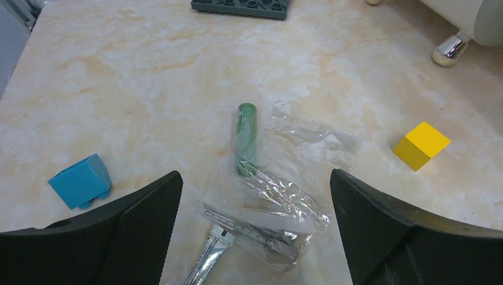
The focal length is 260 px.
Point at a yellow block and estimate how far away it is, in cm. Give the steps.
Location: (423, 142)
Edges: (404, 161), (436, 130)
Size in the image = √((436 - 404)² + (161 - 130)²) = 45 px
Real size ≈ 3.4 cm
Distance from the camera = focal length × real size / size in the image = 260 × 3.4 / 45 = 19.6 cm
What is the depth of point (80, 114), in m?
0.27
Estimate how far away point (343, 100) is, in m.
0.26
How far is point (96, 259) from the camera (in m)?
0.07
